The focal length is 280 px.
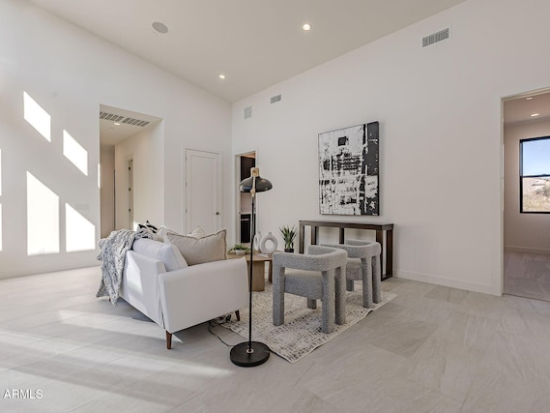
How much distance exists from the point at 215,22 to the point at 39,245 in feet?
14.7

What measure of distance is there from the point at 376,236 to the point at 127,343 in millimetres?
3252

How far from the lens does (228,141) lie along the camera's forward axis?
7029 millimetres

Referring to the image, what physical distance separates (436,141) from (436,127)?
0.63 ft

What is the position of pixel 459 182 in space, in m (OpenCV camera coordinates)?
(2.34, -0.31, 3.55)

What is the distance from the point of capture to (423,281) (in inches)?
152

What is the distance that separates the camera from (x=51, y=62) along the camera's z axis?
4739mm

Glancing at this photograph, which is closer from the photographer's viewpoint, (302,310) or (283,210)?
(302,310)

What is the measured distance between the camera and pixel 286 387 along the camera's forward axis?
67.9 inches

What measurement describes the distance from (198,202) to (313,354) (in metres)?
5.02

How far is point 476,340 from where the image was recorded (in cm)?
224

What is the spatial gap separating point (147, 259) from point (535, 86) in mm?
4332

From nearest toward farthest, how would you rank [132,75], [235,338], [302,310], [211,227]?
1. [235,338]
2. [302,310]
3. [132,75]
4. [211,227]

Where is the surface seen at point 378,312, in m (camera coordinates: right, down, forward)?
(1.05, 1.08, 2.85)

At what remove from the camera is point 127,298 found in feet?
9.51

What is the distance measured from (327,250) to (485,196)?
6.93 ft

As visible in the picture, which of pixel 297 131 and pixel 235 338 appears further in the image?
pixel 297 131

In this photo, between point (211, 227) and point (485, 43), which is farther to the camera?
point (211, 227)

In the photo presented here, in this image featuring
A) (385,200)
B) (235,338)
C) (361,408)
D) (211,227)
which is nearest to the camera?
(361,408)

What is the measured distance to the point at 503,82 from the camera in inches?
127

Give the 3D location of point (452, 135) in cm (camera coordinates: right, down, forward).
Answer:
(229, -91, 360)

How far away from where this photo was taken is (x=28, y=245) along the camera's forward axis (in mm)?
4597

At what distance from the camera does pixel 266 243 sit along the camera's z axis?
12.3 ft
